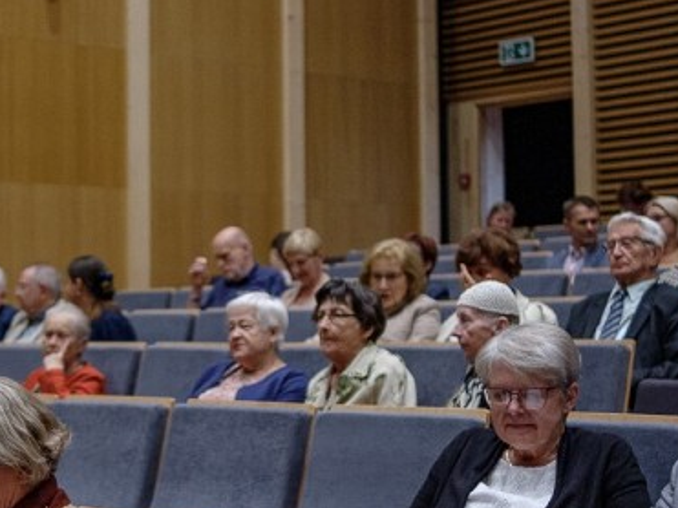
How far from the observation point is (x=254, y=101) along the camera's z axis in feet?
27.2

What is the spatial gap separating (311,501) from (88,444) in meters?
0.63

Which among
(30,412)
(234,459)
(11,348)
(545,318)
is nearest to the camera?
(30,412)

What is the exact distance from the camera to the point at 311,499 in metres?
2.65

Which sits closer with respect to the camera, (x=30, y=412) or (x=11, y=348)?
(x=30, y=412)

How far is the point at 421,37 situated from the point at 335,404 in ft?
21.1

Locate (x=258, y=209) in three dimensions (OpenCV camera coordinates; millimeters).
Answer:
(-478, -266, 8246)

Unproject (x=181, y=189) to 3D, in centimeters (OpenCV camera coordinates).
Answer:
(-90, -37, 789)

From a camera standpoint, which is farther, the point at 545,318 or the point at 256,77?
the point at 256,77

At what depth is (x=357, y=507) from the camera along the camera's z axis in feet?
8.42

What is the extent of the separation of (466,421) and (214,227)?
18.4 ft

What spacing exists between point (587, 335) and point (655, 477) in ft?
5.04

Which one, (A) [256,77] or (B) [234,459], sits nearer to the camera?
(B) [234,459]

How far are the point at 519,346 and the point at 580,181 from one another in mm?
6599

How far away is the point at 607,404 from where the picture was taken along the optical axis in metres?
3.04

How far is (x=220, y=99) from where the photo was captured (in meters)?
8.10

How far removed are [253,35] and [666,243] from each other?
4.21 m

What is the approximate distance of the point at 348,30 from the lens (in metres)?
8.75

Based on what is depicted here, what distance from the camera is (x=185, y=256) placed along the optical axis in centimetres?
788

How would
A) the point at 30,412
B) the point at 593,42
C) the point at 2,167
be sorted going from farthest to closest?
the point at 593,42 → the point at 2,167 → the point at 30,412

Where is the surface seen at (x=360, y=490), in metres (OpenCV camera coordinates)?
(0.04, 0.44, 2.58)

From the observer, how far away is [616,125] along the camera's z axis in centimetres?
859

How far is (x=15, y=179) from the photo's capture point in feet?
23.7
